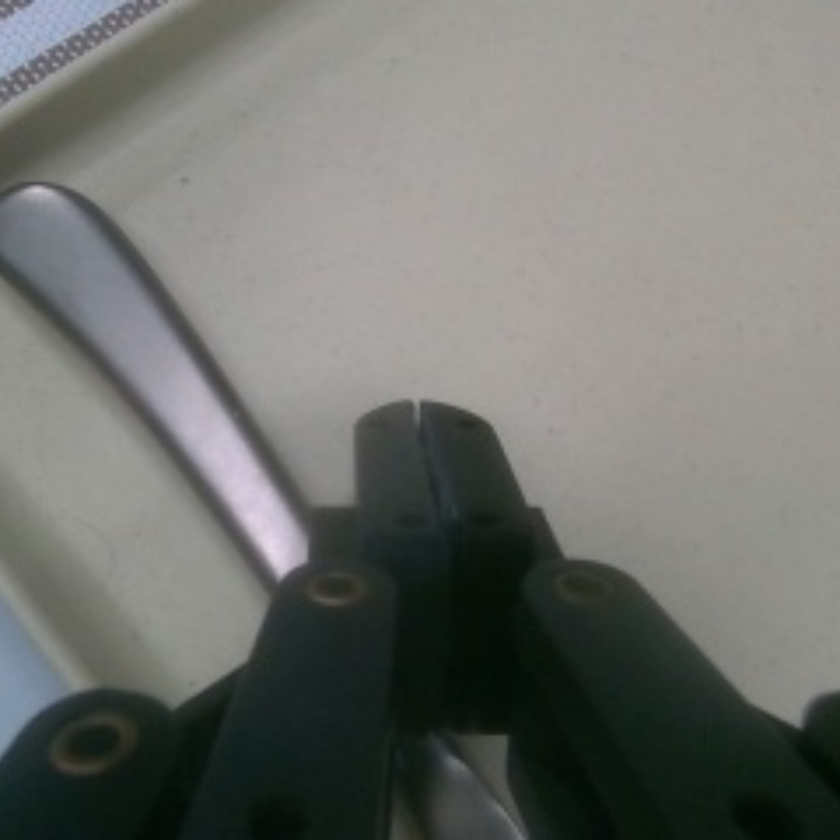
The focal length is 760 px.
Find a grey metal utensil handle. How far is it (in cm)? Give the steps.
Location: (61, 253)
Opposite edges: (128, 398), (197, 338)
Size in the image = √((197 − 128)² + (398 − 338)²) = 91 px
True size ≈ 1.4 cm
Depth = focal length × true size / size in the image = 760 × 1.4 / 91 = 11.7 cm
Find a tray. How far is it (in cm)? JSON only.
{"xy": [649, 229], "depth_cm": 13.0}
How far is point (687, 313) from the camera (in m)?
0.127
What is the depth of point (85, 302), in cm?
11.7
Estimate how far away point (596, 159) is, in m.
0.134
